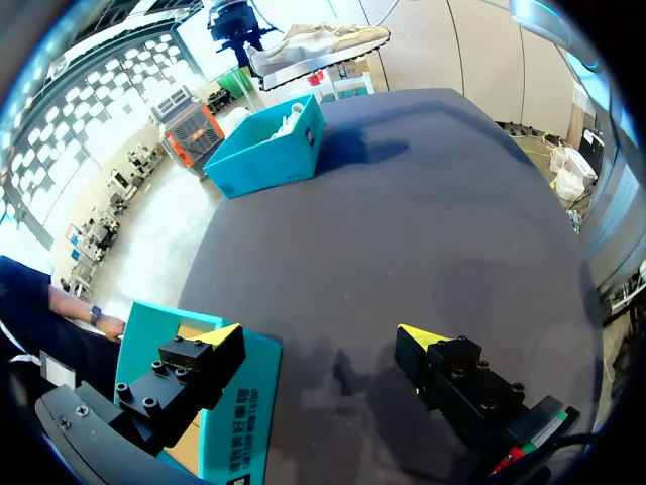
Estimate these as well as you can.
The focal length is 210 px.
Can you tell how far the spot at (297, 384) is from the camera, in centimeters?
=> 27.5 cm.
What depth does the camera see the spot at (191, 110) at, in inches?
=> 85.1 in.
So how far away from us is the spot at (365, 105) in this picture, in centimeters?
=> 74.7 cm.
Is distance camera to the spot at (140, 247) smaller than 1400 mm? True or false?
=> False.
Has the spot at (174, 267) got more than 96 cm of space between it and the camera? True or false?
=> True.
